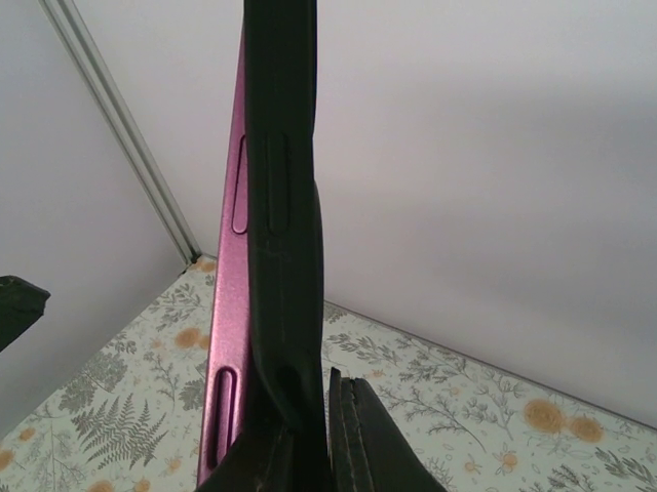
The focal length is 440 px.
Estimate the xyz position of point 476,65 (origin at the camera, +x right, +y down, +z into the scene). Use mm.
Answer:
(112, -137, 338)

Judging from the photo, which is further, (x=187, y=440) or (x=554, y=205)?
(x=187, y=440)

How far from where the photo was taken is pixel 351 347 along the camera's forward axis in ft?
1.985

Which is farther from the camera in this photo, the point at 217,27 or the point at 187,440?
the point at 187,440

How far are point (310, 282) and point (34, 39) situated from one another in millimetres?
686

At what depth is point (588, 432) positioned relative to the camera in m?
0.469

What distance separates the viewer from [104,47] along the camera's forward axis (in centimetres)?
60.6

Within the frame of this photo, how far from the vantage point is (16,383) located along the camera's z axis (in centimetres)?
65.0

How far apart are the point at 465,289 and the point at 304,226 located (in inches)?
17.90

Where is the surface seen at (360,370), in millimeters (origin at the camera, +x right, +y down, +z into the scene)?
(42, 163, 576)

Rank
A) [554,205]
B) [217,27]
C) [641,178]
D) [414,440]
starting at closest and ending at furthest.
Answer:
[641,178] < [554,205] < [217,27] < [414,440]

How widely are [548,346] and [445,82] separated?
305 mm

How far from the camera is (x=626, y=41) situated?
0.279 metres

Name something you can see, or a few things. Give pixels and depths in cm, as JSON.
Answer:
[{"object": "black case", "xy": [284, 205], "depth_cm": 7.4}]

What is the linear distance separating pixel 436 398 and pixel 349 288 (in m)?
0.187

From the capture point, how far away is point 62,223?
65.0 cm

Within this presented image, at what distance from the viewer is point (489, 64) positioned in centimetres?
33.3

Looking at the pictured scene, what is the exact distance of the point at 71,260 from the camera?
675 mm
